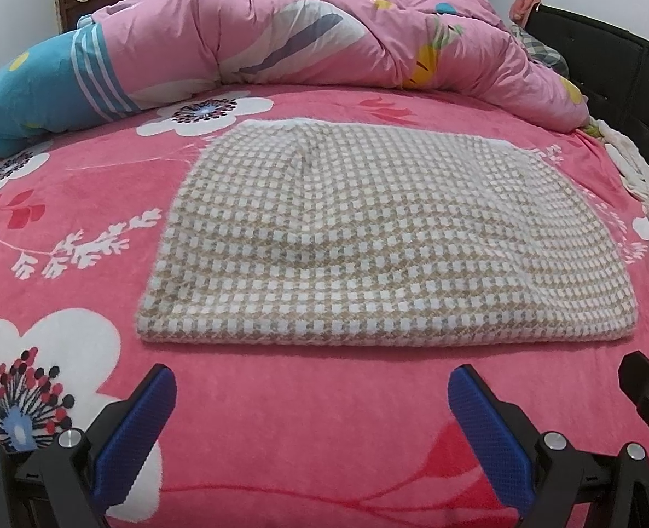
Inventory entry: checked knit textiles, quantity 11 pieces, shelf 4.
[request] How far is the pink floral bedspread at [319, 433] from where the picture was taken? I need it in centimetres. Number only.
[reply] 17.9
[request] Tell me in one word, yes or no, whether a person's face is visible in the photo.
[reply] No
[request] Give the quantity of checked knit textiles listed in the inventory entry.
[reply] The listed quantity is 11 pieces.
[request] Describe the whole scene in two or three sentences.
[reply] A beige and white checked textile lies flat on a bed with a pink floral cover. A bunched-up pink and blue patterned quilt lies behind it, near a dark padded headboard. Two gripper fingers with blue pads show at the bottom of the view.
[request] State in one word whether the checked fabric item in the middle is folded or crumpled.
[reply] Folded
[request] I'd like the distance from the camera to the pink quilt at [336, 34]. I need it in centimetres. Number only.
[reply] 57.5
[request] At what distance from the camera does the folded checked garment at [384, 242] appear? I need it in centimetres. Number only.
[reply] 25.0
